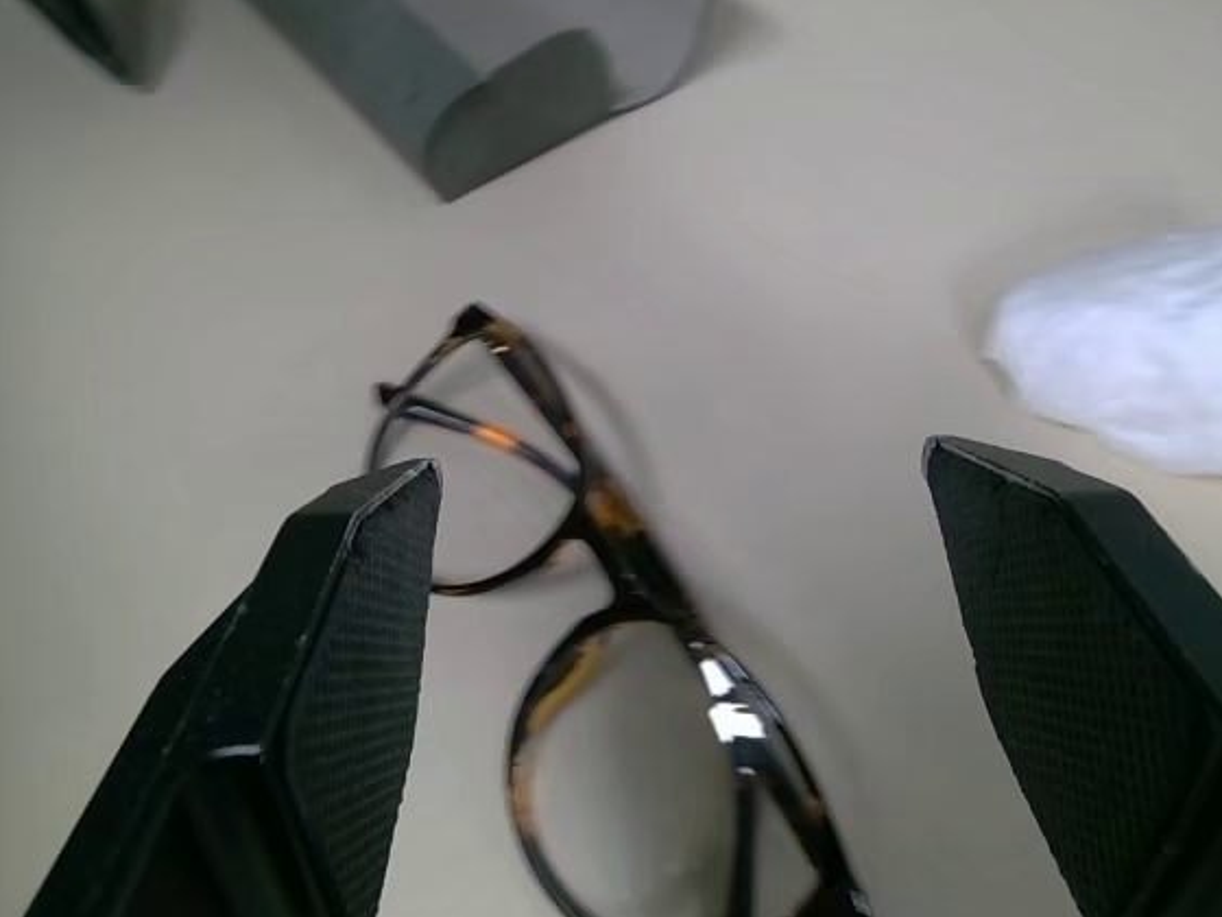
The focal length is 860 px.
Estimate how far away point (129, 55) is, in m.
0.247
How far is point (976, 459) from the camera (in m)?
0.091
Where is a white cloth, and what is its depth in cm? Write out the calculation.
Pixel: (1164, 346)
Edge pixels: (1146, 243), (1146, 459)
Apparent size = 459 - 243 = 216 px
Actual size ≈ 4.5 cm
Depth = focal length × actual size / apparent size = 860 × 4.5 / 216 = 17.9 cm
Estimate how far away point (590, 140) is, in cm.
22.6
